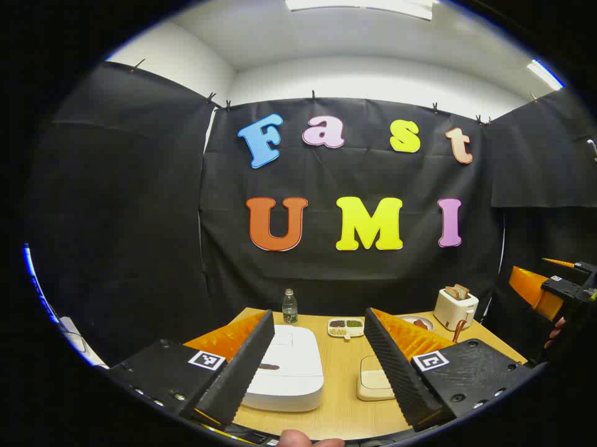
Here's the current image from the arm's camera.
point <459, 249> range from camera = 75.6 cm
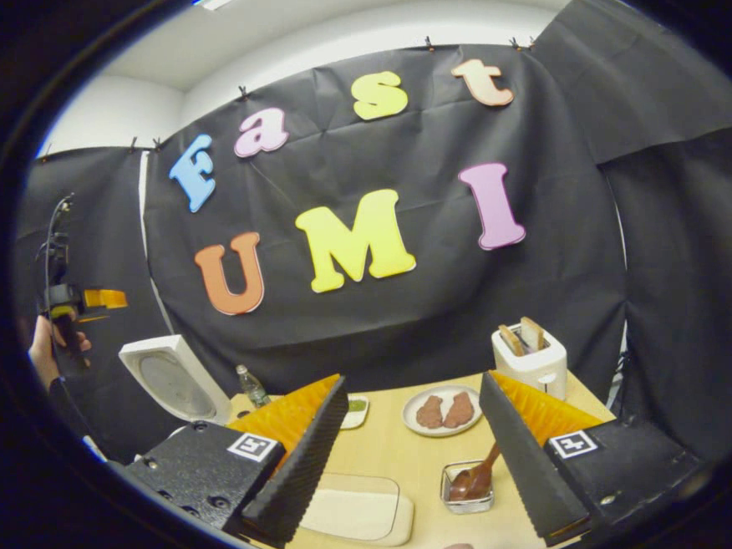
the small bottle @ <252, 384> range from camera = 66.5 cm
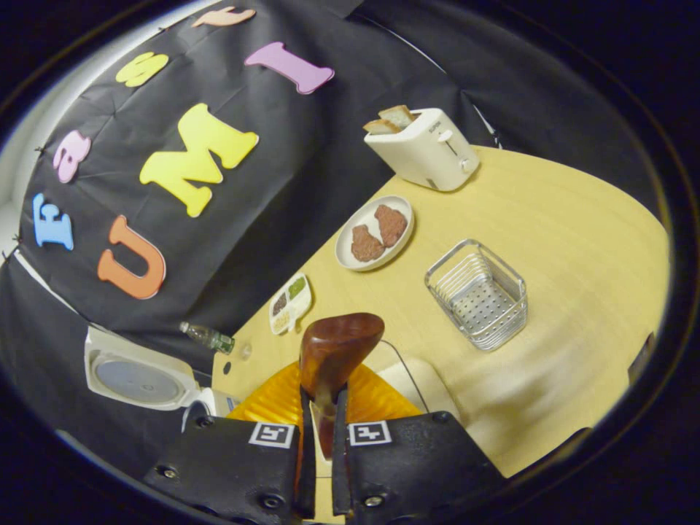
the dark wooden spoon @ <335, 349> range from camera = 7.5 cm
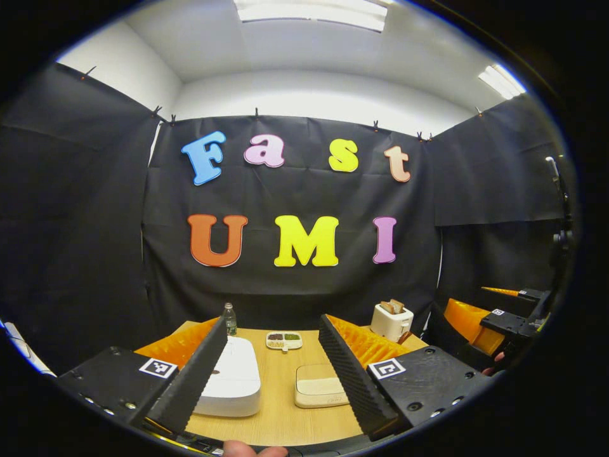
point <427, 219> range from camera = 101.3 cm
